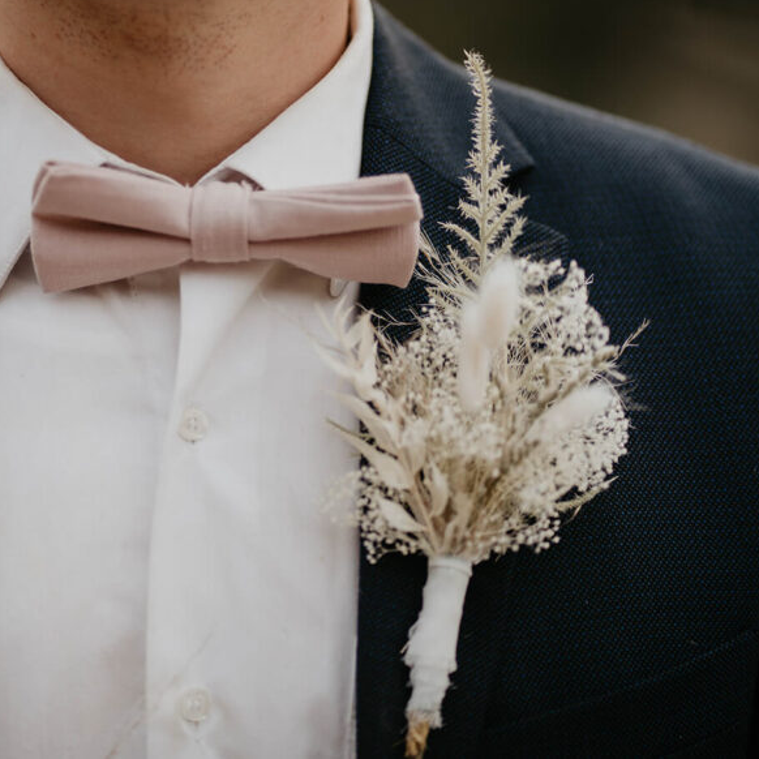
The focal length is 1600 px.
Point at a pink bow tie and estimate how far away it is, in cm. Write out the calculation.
Position in the image: (215, 226)
Edges: (34, 223), (416, 228)
Span in pixels = √((416 − 34)² + (228 − 223)²) = 382 px
Actual span ≈ 11.6 cm
Distance from the camera = focal length × actual span / span in pixels = 1600 × 11.6 / 382 = 48.6 cm
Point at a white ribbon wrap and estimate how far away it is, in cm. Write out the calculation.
Position in the image: (436, 637)
Edges: (421, 719), (450, 556)
Span in pixels = √((450 − 421)² + (719 − 556)²) = 166 px
Actual span ≈ 4.7 cm
Distance from the camera = focal length × actual span / span in pixels = 1600 × 4.7 / 166 = 45.3 cm
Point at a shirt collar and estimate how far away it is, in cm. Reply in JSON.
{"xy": [47, 134], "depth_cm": 53.0}
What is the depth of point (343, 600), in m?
0.50
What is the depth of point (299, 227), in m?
0.48
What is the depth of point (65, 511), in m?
0.50
